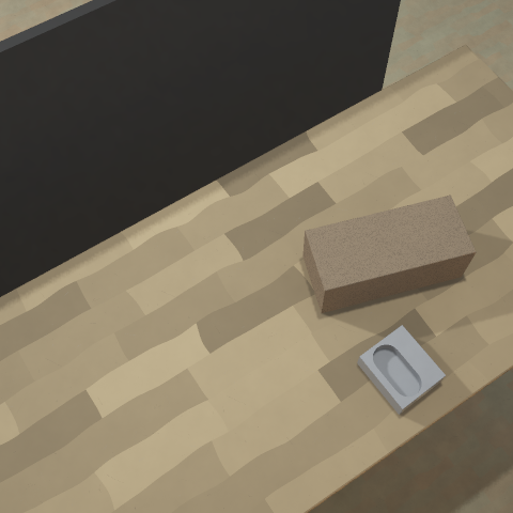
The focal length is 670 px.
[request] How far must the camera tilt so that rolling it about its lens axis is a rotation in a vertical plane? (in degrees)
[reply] 64 deg
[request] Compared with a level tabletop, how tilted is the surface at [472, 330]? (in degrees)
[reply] 0 deg
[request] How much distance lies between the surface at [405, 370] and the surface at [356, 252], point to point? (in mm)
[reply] 196 millimeters
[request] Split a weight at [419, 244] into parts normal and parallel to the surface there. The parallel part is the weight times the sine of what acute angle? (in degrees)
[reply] 0 deg
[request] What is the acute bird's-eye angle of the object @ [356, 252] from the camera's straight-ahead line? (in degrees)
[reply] 79 deg
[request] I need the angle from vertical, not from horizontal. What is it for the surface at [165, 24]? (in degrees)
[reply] 0 deg
